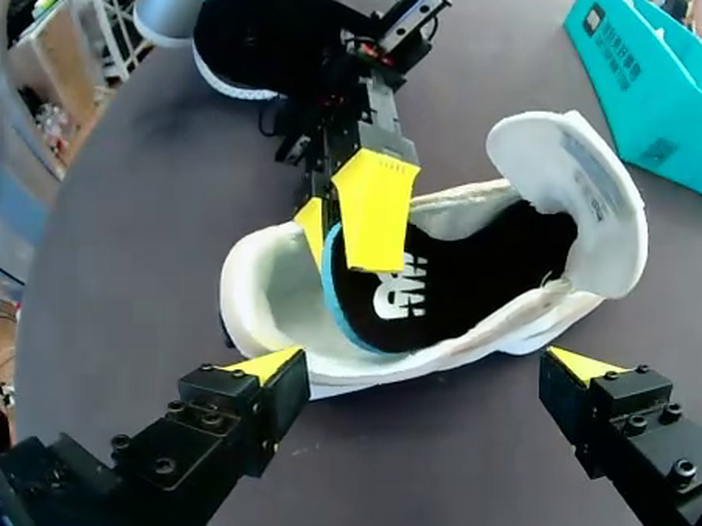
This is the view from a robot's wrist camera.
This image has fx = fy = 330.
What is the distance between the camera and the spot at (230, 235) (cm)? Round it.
roughly 24 cm
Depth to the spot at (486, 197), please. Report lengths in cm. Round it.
roughly 14 cm
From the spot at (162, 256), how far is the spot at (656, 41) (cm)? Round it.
roughly 54 cm
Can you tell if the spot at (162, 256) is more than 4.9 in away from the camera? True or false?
true
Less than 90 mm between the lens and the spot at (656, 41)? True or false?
false
